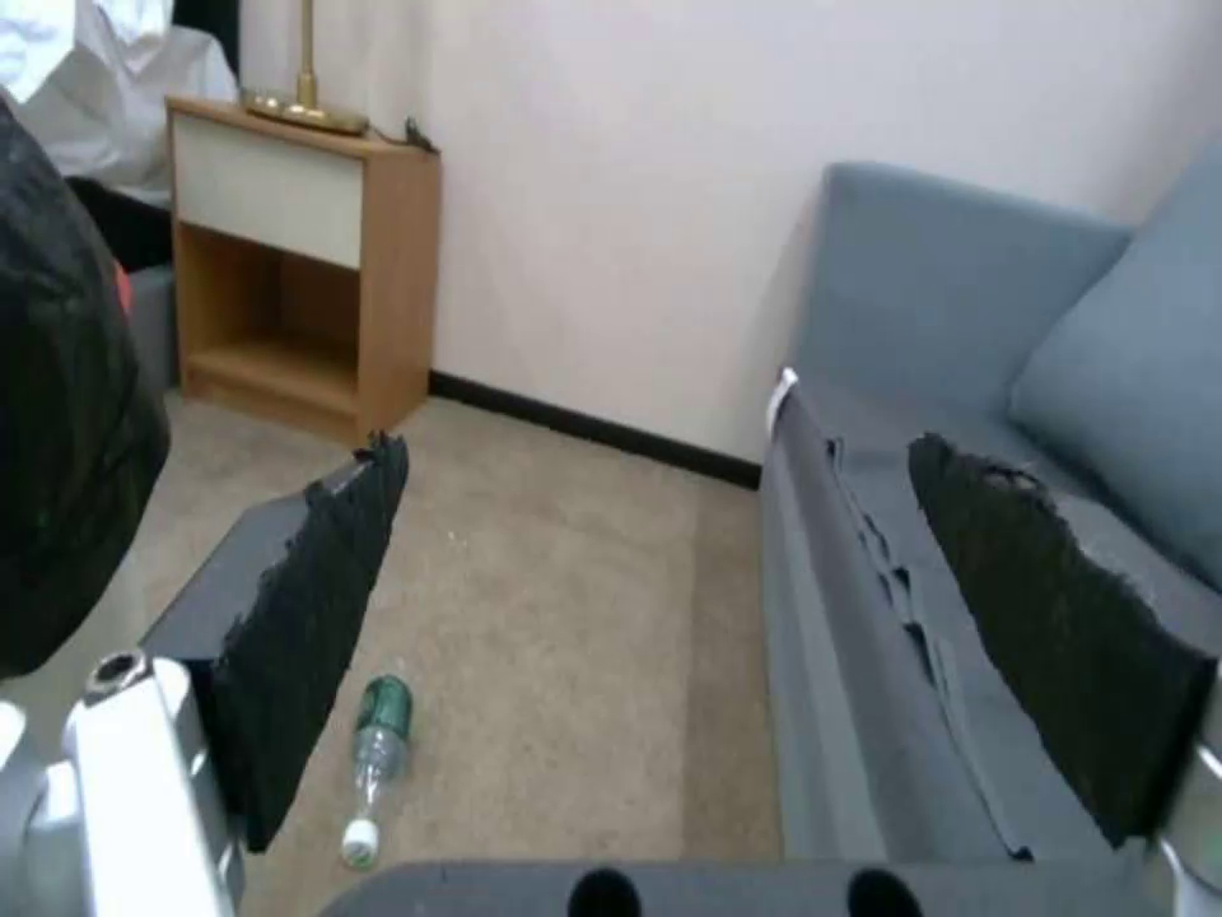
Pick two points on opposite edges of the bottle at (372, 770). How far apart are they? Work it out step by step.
Physical size ≈ 4.8 cm
Edge pixels: (354, 768), (401, 774)
Apparent size = √((401 − 354)² + (774 − 768)²) = 47 px
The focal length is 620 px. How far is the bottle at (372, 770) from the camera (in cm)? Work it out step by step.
Depth = focal length × physical size ÷ apparent size = 620 × 4.8 ÷ 47 = 63.3 cm
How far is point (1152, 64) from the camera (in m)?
1.135
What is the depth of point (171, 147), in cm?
114.6
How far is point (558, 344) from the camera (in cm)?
146.2
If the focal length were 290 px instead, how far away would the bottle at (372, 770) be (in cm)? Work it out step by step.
Depth = focal length × physical size ÷ apparent size = 290 × 4.8 ÷ 47 = 29.6 cm
